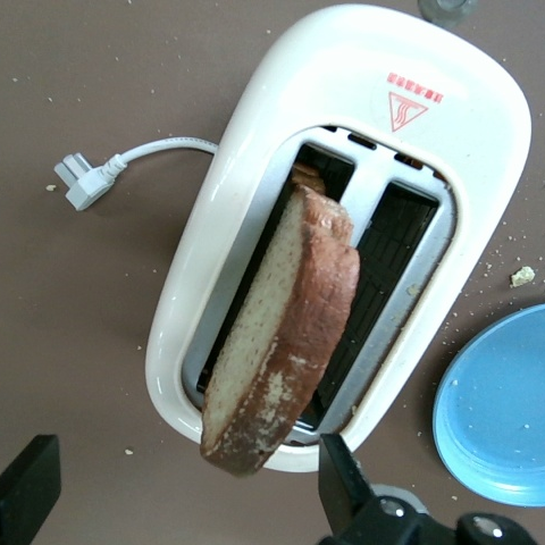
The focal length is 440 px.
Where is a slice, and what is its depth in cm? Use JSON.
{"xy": [286, 332], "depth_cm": 13.1}
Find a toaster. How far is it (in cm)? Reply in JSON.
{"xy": [369, 97], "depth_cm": 17.5}
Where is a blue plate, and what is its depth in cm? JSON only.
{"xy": [505, 409], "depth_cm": 38.9}
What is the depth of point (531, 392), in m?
0.384
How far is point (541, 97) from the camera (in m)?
0.323
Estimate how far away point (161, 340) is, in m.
0.213
